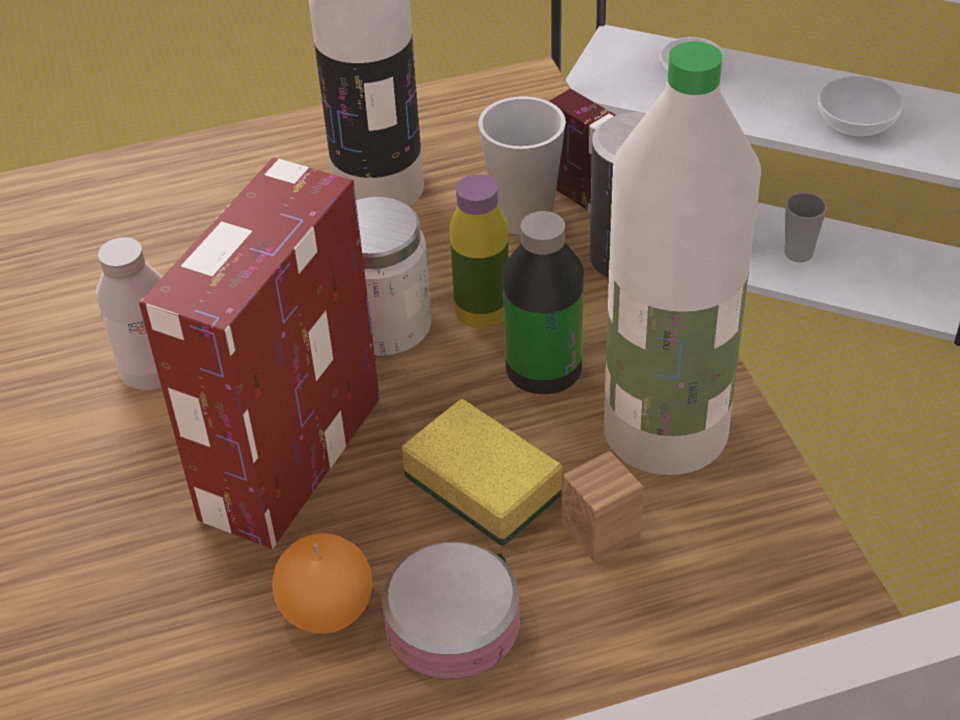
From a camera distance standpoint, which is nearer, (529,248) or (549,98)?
(529,248)

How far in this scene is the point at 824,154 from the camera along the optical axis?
7.379 ft

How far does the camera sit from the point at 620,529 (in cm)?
97.6

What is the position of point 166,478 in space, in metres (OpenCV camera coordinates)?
(-0.219, 0.083, 1.047)

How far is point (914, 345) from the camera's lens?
2.392 m

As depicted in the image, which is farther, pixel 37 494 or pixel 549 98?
pixel 549 98

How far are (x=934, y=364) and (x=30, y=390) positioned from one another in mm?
1630

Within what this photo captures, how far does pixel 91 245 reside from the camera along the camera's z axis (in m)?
1.226

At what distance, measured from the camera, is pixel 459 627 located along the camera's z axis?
910mm

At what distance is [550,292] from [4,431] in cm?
40.8

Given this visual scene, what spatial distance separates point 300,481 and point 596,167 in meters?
0.321

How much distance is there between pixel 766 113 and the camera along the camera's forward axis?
7.597 ft

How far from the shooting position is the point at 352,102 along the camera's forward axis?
3.807 ft

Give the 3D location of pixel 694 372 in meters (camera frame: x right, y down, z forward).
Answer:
(0.138, 0.008, 0.963)

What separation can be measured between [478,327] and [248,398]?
278 millimetres

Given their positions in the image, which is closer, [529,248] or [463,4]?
[529,248]

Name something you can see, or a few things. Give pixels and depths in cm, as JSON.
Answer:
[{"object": "block", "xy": [602, 505], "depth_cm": 94.9}, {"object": "jar", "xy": [394, 274], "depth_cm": 106.4}]

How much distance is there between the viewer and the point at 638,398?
0.991m
